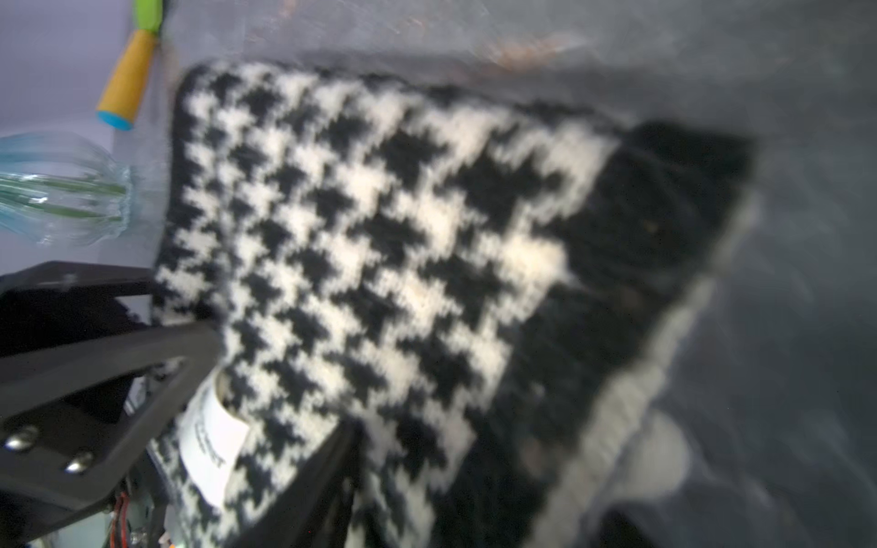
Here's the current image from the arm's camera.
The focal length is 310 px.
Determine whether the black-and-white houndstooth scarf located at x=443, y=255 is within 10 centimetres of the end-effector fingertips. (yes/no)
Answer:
yes
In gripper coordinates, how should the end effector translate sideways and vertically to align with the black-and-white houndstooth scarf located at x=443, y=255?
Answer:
right 0.1 centimetres, then up 5.5 centimetres
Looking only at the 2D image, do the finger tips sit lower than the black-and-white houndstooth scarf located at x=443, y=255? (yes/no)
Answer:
yes
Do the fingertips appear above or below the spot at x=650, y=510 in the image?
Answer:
above
